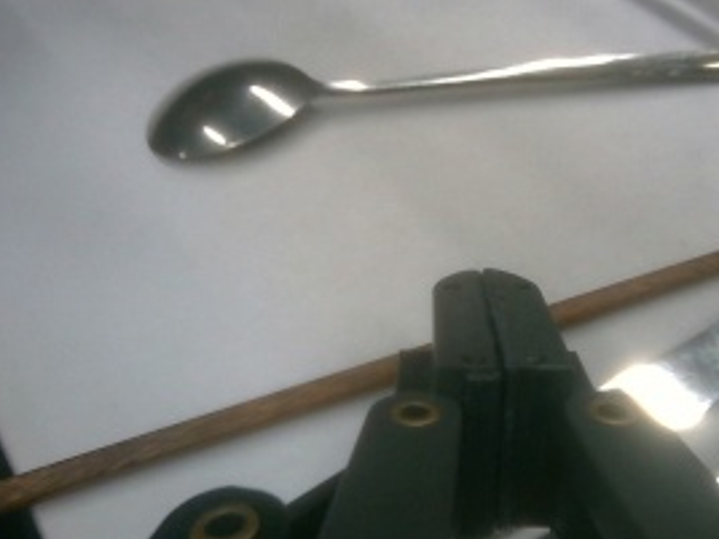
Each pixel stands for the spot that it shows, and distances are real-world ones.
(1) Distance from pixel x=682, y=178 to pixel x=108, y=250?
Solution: 15.4 cm
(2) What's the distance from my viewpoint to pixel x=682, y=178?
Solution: 14.6 cm
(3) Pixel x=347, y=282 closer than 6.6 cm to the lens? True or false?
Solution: False
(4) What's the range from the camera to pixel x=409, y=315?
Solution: 14.0 cm
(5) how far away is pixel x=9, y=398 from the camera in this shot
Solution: 14.6 cm
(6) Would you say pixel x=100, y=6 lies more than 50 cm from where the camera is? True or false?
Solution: False
